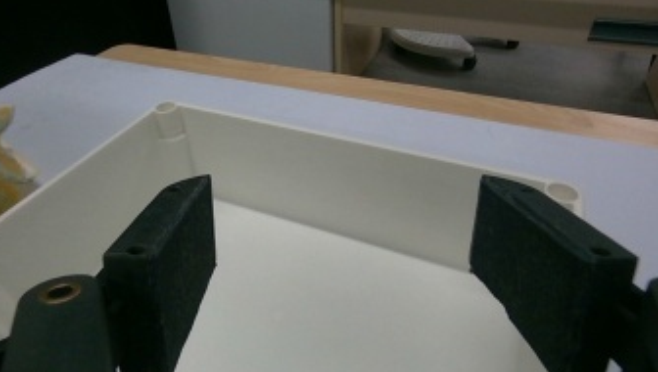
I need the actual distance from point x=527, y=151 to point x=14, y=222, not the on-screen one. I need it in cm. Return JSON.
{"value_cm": 40.8}
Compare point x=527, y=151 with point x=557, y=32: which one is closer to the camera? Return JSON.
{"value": "point x=527, y=151"}
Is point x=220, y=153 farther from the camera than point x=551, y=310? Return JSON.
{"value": true}
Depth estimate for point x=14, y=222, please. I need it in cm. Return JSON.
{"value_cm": 23.4}
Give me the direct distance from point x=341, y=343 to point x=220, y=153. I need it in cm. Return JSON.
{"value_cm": 17.0}
